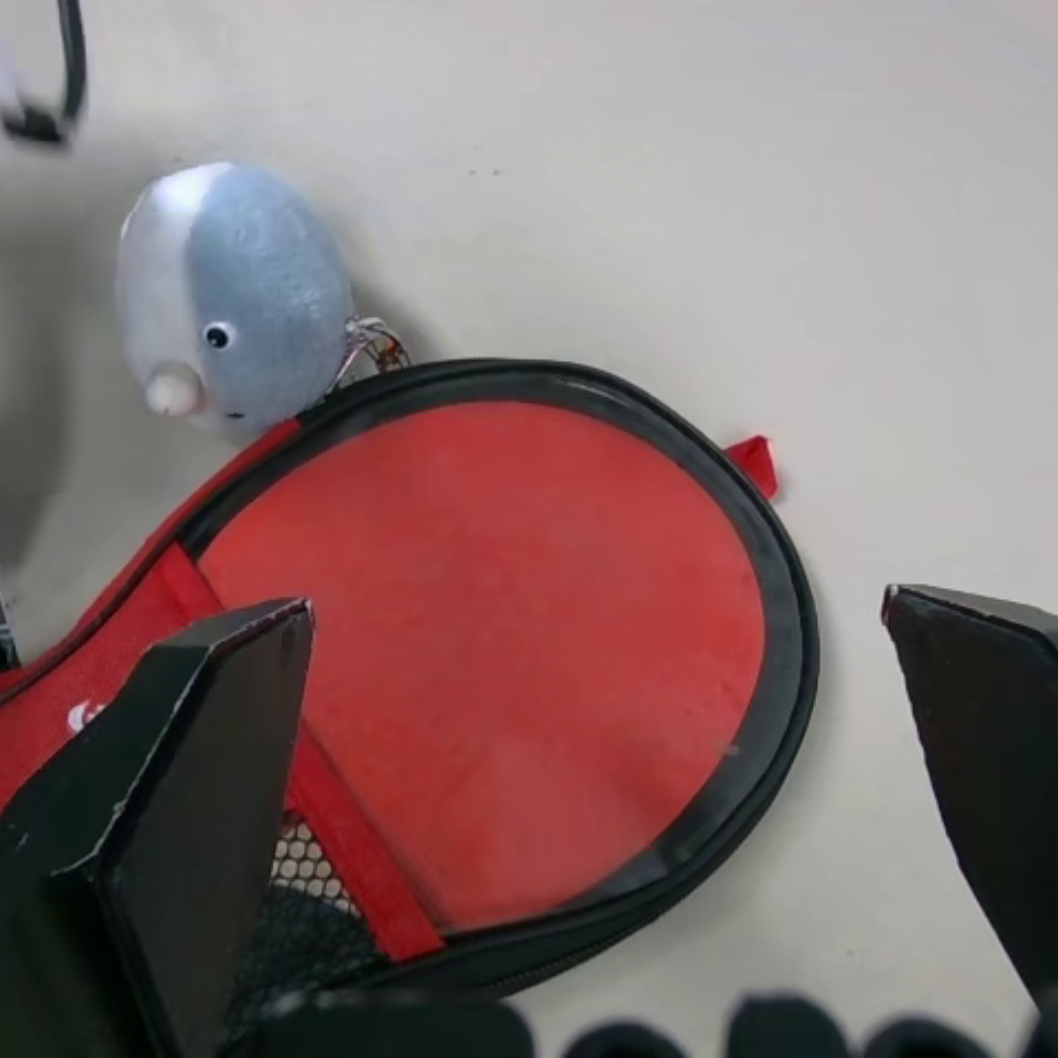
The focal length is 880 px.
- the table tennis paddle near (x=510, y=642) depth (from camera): 235 mm
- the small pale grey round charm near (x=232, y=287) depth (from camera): 235 mm
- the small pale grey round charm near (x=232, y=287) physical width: 69 mm
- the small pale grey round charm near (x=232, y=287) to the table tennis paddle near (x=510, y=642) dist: 122 mm
